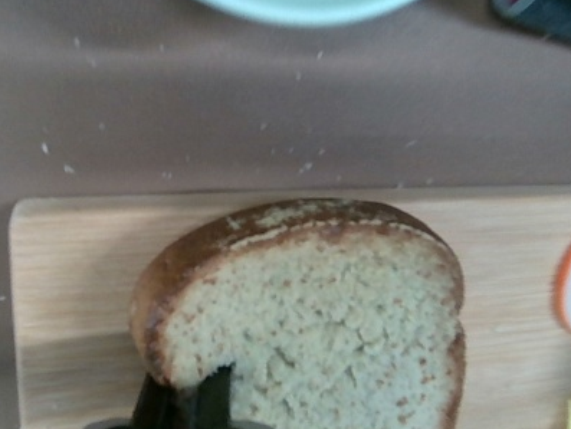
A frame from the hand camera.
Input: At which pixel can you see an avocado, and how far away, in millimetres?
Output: I'd need a view that shows the avocado, and this one doesn't.
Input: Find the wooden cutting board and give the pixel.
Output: 75,297
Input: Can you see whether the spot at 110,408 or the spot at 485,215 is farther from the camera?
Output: The spot at 485,215
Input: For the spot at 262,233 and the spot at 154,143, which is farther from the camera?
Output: The spot at 154,143
